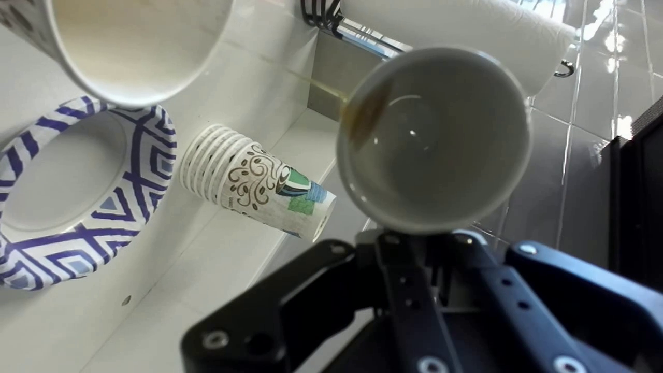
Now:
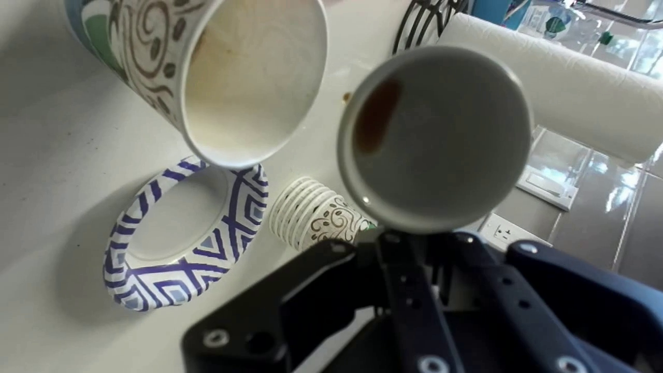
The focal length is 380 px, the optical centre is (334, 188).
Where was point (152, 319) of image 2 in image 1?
[48, 298]
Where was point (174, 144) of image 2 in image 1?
[46, 85]
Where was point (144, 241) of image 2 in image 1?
[23, 208]
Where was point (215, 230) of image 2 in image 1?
[117, 189]
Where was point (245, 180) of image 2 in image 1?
[146, 129]
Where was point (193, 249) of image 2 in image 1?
[92, 213]
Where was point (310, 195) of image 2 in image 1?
[223, 143]
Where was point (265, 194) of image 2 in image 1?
[173, 143]
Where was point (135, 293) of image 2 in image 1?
[23, 270]
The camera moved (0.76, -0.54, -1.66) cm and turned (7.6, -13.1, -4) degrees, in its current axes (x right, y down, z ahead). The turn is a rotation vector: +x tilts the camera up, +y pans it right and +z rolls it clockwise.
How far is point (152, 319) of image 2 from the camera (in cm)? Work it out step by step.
Match in image 1: (48, 298)
Lens distortion: small
Without the rotation = (48, 298) rotated by (-7.6, 13.1, 4) degrees = (150, 321)
Parallax in x = 150 − 152 = -2 px, too small to triangulate
Depth by eye ≈ 37.1 cm
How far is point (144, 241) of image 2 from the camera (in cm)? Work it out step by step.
Match in image 1: (23, 208)
Lens distortion: small
Without the rotation = (23, 208) rotated by (-7.6, 13.1, 4) degrees = (142, 237)
Parallax in y = 237 − 241 = -4 px, too small to triangulate
Depth by eye ≈ 30.8 cm
